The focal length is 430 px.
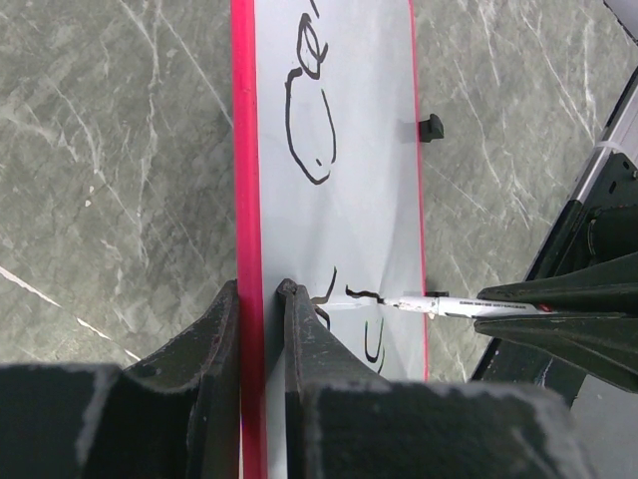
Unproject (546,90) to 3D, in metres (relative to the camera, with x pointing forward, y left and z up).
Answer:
(0.479, -0.244, 0.160)

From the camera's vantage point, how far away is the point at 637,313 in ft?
0.658

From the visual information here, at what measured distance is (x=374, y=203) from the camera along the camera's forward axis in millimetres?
246

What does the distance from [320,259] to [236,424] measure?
0.258 ft

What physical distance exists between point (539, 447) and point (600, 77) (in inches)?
23.79

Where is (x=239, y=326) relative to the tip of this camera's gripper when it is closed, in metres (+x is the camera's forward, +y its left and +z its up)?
(-0.032, 0.004, -0.005)

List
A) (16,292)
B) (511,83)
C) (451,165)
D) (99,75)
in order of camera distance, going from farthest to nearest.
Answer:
(511,83), (451,165), (99,75), (16,292)

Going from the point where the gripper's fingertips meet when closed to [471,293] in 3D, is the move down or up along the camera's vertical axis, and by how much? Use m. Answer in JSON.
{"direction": "down", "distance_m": 0.034}

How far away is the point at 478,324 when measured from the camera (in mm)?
224

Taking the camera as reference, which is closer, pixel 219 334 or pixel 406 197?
pixel 219 334

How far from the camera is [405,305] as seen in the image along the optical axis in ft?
0.844

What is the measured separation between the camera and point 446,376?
41.0cm

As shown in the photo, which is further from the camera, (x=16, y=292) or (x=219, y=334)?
(x=16, y=292)

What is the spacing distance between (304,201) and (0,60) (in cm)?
26.7

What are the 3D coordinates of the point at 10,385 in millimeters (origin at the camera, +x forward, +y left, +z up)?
(32, 25, -12)

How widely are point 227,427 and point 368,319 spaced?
0.145 meters

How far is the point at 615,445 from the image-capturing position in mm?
488

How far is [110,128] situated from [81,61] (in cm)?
5.2

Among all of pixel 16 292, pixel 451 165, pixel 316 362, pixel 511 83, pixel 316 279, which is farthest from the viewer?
pixel 511 83

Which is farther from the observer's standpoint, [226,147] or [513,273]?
[513,273]

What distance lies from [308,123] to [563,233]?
40.4 cm

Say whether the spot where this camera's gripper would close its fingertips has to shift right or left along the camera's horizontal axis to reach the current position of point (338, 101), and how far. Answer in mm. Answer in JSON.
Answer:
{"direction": "right", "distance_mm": 26}

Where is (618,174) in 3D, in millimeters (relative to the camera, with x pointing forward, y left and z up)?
(503, -334, 73)

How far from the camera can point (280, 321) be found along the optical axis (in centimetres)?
13.6

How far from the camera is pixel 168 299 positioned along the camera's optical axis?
1.033 feet

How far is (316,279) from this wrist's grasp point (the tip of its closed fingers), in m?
0.026

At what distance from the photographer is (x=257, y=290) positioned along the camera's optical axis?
126mm
